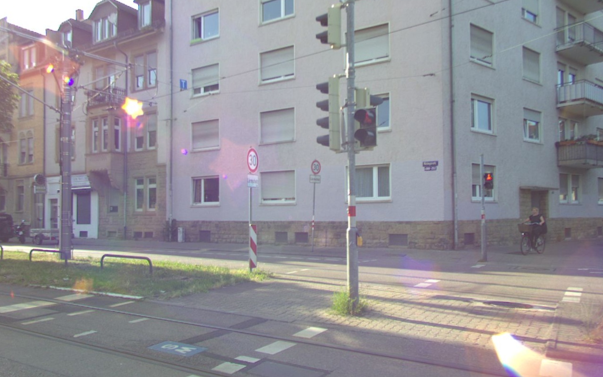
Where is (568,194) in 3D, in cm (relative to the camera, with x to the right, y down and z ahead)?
(1413, 32, 2641)

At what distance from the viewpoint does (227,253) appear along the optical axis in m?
20.7

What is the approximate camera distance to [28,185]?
1295 inches

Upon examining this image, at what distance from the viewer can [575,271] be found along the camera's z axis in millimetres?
13558

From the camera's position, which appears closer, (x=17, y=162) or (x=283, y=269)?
(x=283, y=269)

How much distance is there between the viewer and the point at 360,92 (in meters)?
7.19

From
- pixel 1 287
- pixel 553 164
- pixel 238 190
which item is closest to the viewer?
pixel 1 287

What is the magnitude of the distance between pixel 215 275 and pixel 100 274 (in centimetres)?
283

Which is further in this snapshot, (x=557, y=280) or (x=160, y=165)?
(x=160, y=165)

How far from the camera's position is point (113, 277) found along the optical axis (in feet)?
35.4

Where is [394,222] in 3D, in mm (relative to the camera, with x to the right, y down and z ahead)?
(3749, 1355, 19653)

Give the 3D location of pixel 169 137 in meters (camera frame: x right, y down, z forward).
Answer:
(-7.46, -2.79, 26.14)

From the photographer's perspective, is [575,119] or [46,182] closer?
[575,119]

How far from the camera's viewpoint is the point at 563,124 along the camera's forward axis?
87.7 feet

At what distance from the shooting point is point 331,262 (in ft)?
53.8

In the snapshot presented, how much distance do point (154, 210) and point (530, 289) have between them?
2101 cm

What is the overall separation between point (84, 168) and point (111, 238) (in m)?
5.13

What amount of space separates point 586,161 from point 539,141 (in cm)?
238

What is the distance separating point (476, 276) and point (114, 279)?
8510 mm

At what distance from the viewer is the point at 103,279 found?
33.8 ft

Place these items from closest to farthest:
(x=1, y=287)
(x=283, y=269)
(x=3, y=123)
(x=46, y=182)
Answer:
(x=1, y=287)
(x=283, y=269)
(x=3, y=123)
(x=46, y=182)

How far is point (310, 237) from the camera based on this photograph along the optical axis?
21436mm

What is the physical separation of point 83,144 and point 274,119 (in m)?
14.5
